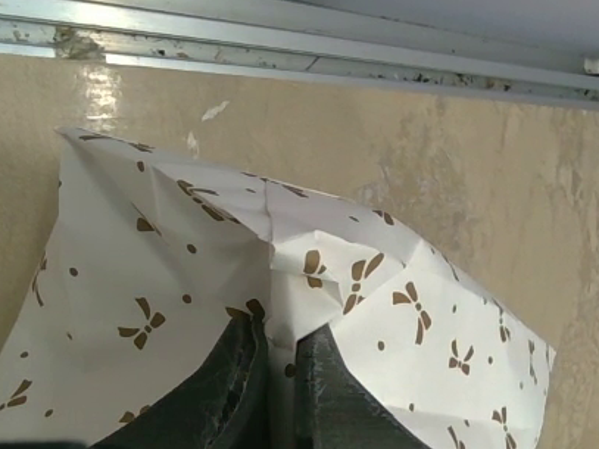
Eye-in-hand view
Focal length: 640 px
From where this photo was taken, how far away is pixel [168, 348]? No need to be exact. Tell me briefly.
Looking through the camera, pixel [168, 348] is about 17 centimetres away.
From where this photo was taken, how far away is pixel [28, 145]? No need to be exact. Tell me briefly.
Looking through the camera, pixel [28, 145] is about 23 centimetres away.
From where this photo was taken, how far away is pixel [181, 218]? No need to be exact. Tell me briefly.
Looking through the camera, pixel [181, 218] is about 16 centimetres away.
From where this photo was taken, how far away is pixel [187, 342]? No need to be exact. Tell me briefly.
Looking through the camera, pixel [187, 342] is about 16 centimetres away.
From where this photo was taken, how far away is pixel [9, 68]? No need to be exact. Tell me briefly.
Looking through the camera, pixel [9, 68] is about 22 centimetres away.
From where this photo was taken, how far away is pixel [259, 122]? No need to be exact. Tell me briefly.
Looking through the camera, pixel [259, 122] is about 29 centimetres away.
